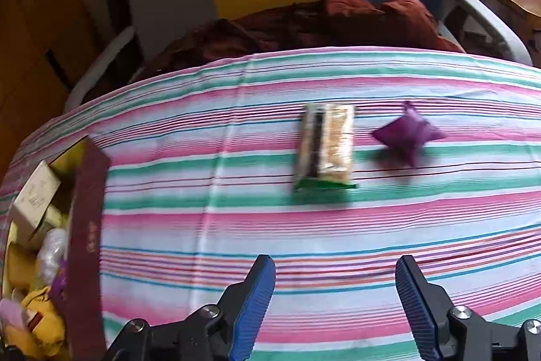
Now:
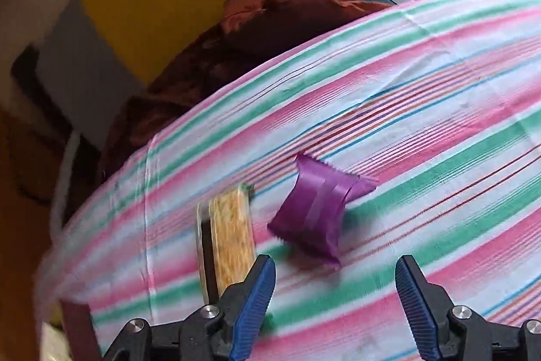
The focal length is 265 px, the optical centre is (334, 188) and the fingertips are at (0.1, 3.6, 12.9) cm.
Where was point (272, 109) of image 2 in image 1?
[378, 75]
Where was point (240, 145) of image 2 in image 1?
[350, 85]
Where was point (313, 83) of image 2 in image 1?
[410, 73]
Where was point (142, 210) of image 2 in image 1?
[234, 96]
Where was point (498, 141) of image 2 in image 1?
[513, 149]
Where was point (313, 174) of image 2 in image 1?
[414, 115]
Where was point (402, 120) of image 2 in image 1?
[460, 115]
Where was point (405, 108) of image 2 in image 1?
[463, 111]
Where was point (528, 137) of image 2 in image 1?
[531, 155]
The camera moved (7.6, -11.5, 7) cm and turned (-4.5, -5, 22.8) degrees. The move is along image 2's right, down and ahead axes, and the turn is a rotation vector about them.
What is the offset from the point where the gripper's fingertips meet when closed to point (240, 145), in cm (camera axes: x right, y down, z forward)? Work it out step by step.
Match in image 1: (350, 85)
Lens distortion: small
With the camera's turn undone = (350, 85) rotated by (4.5, 5, -22.8) degrees = (327, 58)
Shift in x = 327 - 240 = 87 px
Pixels from centre = 327 - 334 = -7 px
Depth = (focal length · move right - pixels from centre · move ahead) / shift = (265 · 7.6 - (-7) · 7) / 87 = (2014 - (-49)) / 87 = 2063 / 87 = 23.7 cm
Right of the camera ≈ -8.9 cm
Down from the camera ≈ -4.0 cm
Offset = (right, down, depth) - fingertips = (-8.9, -4.0, 23.7) - (0.1, 3.6, 12.9) = (-9.0, -7.6, 10.8) cm
Between the fingers? no
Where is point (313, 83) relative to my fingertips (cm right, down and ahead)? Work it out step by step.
Match in image 1: (410, 73)
Lens distortion: too large to triangulate
Estimated depth ≈ 23.3 cm
Right of the camera ≈ -2.0 cm
Down from the camera ≈ -9.8 cm
Offset = (right, down, depth) - fingertips = (-2.0, -9.8, 23.3) - (0.1, 3.6, 12.9) = (-2.1, -13.4, 10.4) cm
Between the fingers? no
